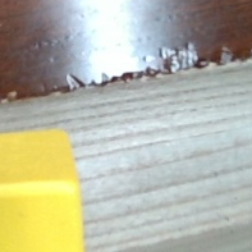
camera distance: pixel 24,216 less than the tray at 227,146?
yes
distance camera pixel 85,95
25.9 cm
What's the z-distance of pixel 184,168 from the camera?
28.2 cm
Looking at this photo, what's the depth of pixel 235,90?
28.6 cm
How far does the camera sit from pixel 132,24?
17.4 cm
